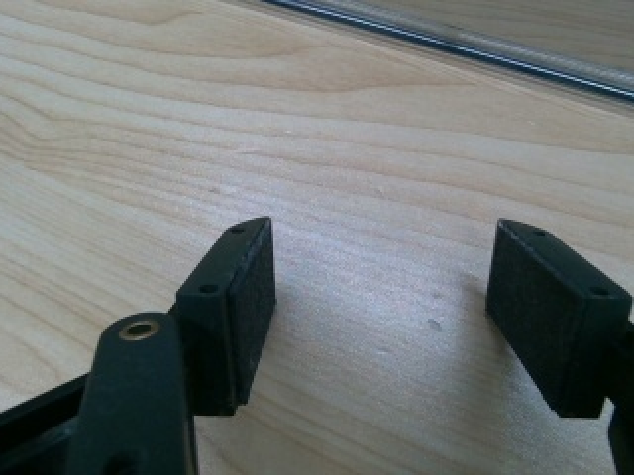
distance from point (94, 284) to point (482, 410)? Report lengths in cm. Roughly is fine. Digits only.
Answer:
10
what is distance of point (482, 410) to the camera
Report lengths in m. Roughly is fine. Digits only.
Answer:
0.09
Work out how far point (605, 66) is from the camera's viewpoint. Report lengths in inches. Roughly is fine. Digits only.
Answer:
6
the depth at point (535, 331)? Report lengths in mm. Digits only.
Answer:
73
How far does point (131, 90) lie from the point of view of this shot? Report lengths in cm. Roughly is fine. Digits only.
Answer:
15
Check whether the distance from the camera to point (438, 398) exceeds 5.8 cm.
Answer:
Yes
